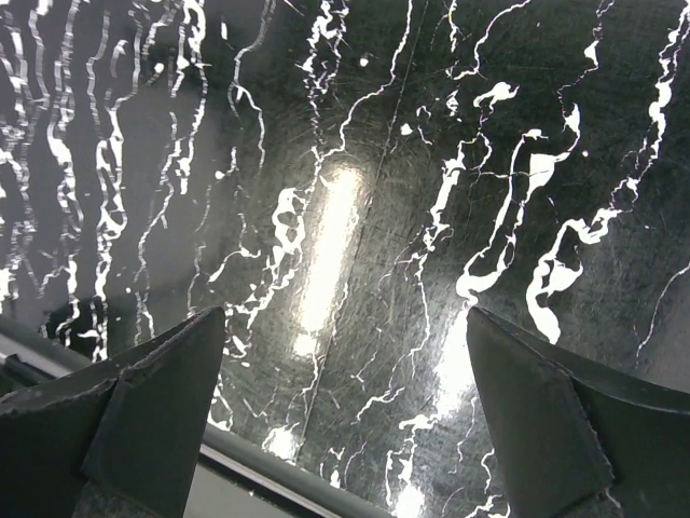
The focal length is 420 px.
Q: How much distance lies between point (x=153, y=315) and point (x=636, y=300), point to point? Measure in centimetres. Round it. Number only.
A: 34
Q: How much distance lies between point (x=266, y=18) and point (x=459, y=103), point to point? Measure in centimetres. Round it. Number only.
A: 14
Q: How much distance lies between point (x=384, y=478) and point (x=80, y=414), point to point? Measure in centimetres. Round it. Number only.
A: 27
